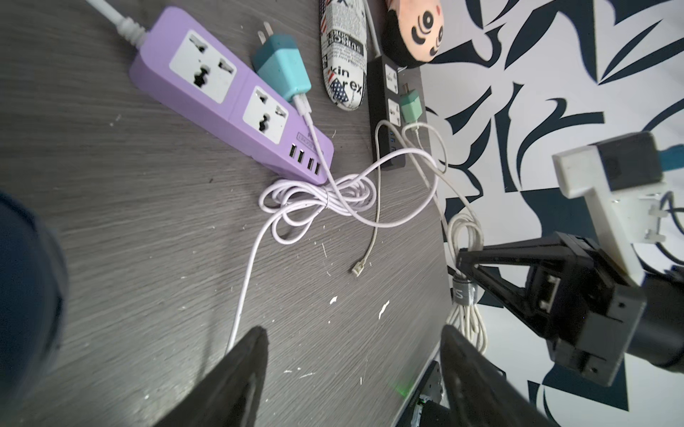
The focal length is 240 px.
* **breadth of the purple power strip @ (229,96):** 0.055 m.
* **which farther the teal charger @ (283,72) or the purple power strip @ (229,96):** The teal charger.
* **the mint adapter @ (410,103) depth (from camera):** 0.423 m.
